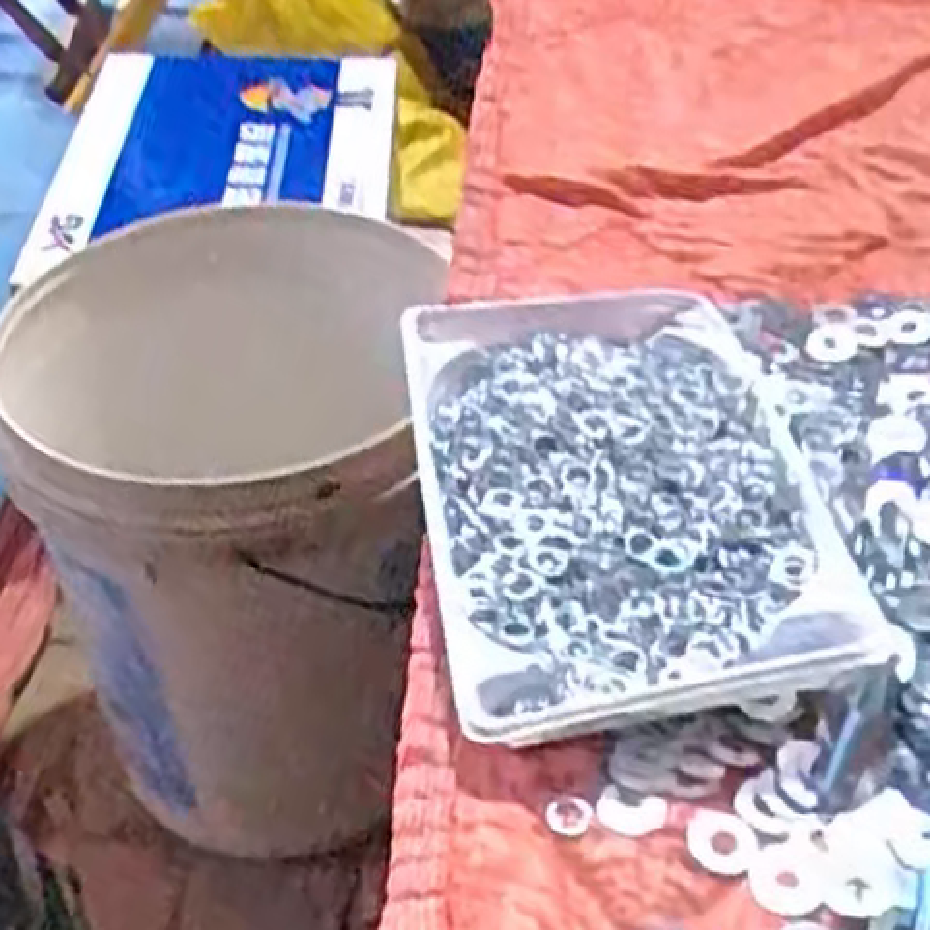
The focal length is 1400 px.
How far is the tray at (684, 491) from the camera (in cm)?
58.2
